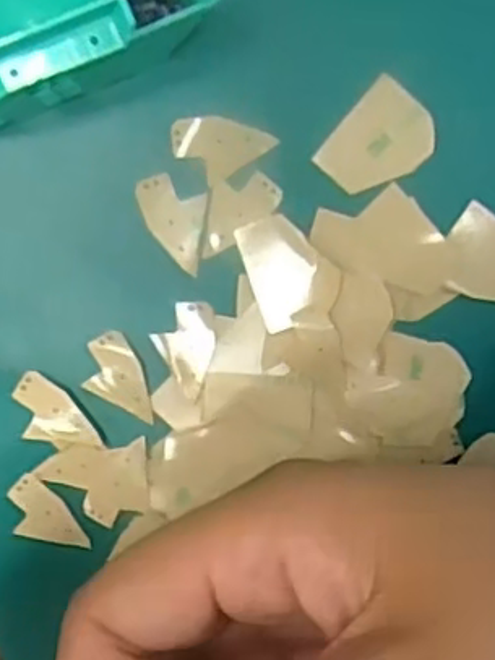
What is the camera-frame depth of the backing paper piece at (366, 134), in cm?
24.9
